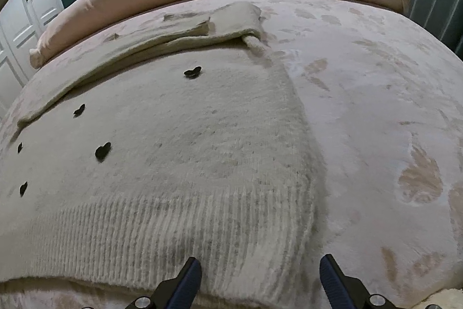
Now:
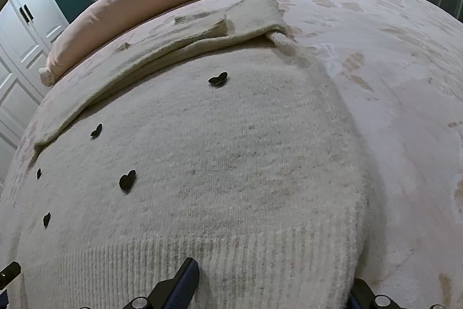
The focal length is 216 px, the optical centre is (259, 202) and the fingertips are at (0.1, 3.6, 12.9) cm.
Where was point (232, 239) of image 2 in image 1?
[185, 200]
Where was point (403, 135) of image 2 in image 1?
[350, 128]
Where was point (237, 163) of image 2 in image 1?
[197, 139]
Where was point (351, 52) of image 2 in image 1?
[316, 58]
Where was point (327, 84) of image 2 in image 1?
[285, 81]
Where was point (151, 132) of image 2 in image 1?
[130, 112]
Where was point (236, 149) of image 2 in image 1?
[198, 129]
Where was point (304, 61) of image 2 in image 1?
[269, 62]
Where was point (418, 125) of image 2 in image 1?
[366, 121]
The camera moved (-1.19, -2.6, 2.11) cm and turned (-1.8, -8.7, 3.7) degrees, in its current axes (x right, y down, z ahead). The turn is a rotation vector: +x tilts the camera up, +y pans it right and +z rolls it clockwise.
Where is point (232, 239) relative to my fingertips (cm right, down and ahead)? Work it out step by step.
Match in image 1: (185, 200)
Lens distortion: small
Without the rotation = (185, 200) rotated by (1.8, 8.7, -3.7) degrees = (220, 197)
Shift in y = 197 - 239 = -42 px
Pixels from centre = 197 - 202 = -5 px
Depth = (focal length · move down - pixels from centre · move ahead) / shift = (216 · (-2.6) - (-5) · 2.11) / (-42) = (-561.6 - (-10.55)) / (-42) = -551.05 / (-42) = 13.1 cm
Right of the camera = (x - centre x) · depth / focal length = (232 - 259) · 13.1 / 216 = -1.6 cm
Down from the camera = (y - centre y) · depth / focal length = (239 - 202) · 13.1 / 216 = 2.2 cm
Offset = (right, down, depth) - fingertips = (-1.6, 2.2, 13.1) - (0.1, 3.6, 12.9) = (-1.7, -1.4, 0.2) cm
Between the fingers? maybe
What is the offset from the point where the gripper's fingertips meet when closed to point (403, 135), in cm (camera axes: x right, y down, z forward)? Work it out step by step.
Match in image 1: (350, 128)
Lens distortion: too large to triangulate
Estimated depth ≈ 14.2 cm
Right of the camera ≈ 11.8 cm
Down from the camera ≈ -5.5 cm
Offset = (right, down, depth) - fingertips = (11.8, -5.5, 14.2) - (0.1, 3.6, 12.9) = (11.7, -9.1, 1.3) cm
Between the fingers? no
